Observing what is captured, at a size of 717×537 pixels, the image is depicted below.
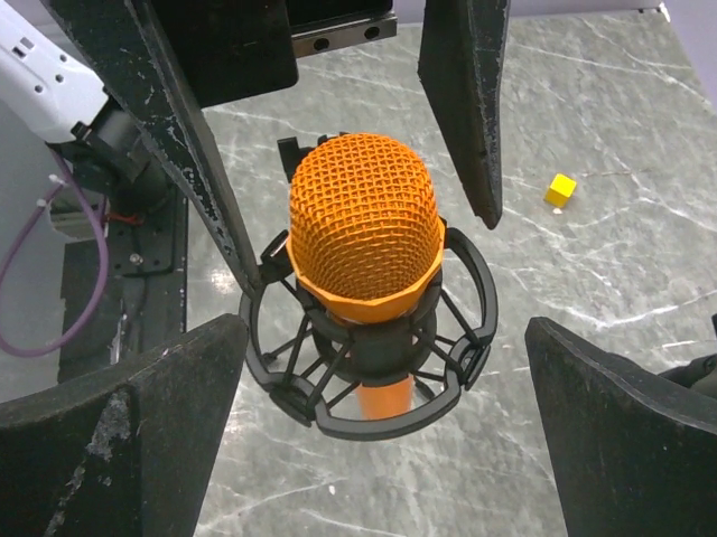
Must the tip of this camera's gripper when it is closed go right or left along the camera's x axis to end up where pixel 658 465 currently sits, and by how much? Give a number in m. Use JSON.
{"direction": "right", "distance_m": 0.037}

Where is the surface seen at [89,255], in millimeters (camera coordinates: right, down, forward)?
(-290, -14, 552)

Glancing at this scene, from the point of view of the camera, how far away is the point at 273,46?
0.168 m

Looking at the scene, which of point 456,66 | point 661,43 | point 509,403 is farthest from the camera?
point 661,43

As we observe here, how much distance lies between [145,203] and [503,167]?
0.418 metres

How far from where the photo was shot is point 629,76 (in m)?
0.653

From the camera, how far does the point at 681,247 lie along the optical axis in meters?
0.545

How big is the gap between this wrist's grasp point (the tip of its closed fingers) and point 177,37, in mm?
109

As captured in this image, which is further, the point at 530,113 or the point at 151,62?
the point at 530,113

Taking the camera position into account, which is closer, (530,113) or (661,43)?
(530,113)

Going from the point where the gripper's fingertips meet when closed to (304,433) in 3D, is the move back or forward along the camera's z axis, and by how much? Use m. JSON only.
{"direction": "forward", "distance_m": 0.328}

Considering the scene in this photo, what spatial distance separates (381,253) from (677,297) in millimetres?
529

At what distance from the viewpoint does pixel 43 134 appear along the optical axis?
43.8 centimetres

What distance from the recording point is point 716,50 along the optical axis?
2.043 ft

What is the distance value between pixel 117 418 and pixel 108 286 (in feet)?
1.643

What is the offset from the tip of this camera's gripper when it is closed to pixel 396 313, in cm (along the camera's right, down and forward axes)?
(0.5, -0.3, 0.8)

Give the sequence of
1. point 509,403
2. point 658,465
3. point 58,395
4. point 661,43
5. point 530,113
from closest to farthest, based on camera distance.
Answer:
point 658,465 < point 58,395 < point 509,403 < point 530,113 < point 661,43

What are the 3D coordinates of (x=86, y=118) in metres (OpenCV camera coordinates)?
(-0.231, -0.129, 0.435)

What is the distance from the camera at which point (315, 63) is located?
26.30 inches

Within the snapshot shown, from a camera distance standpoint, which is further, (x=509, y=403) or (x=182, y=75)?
(x=509, y=403)

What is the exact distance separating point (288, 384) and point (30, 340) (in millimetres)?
459

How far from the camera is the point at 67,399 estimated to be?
0.086m

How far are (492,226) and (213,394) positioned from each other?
3.95 inches

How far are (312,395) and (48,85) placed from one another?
38.9 centimetres

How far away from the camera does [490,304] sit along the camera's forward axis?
0.185 m

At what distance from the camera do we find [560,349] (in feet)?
0.374

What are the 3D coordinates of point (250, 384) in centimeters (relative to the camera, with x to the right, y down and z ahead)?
(-10.7, 11.6, 49.9)
